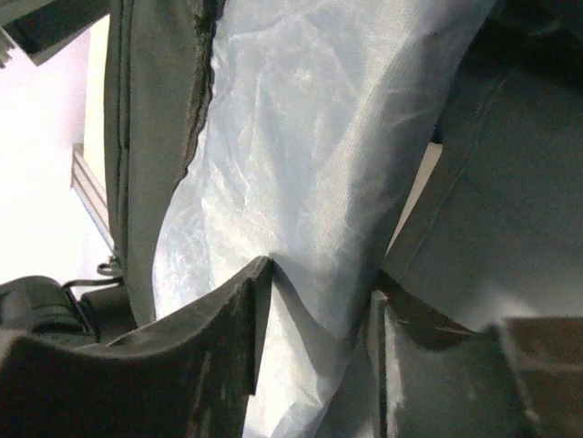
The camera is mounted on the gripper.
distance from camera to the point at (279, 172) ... 0.130 m
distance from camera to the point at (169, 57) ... 0.209 m
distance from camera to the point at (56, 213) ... 0.673 m
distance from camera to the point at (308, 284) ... 0.119 m
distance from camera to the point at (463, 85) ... 0.156 m
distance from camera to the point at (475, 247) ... 0.164 m
